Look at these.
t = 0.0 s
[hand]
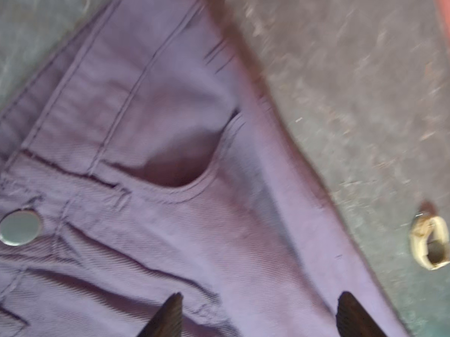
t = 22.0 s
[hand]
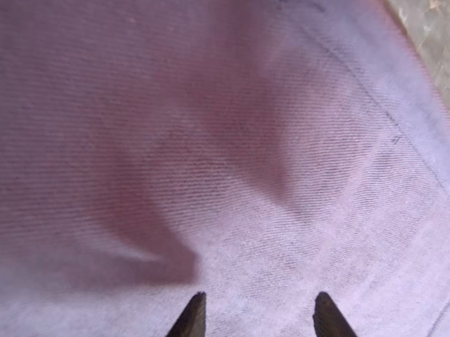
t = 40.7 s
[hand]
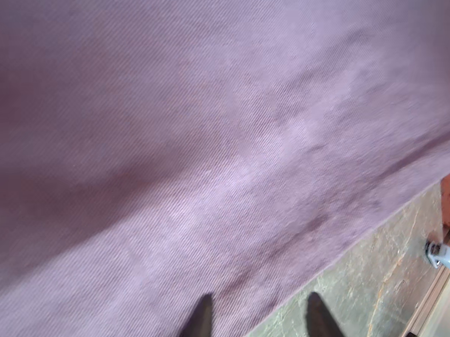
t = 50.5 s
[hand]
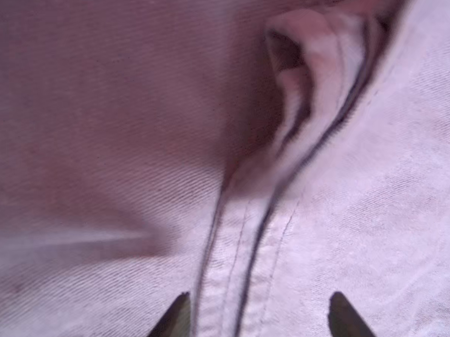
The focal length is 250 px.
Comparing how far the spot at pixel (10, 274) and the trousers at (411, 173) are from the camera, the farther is the trousers at (411, 173).
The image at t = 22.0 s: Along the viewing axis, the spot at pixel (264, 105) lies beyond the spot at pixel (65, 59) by 2.1cm.
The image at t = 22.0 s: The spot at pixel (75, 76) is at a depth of 7.9cm.
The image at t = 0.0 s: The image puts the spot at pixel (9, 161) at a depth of 16.5cm.
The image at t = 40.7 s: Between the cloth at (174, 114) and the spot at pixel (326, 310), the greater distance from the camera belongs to the cloth at (174, 114).
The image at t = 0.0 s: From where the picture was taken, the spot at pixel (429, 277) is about 34.6cm away.
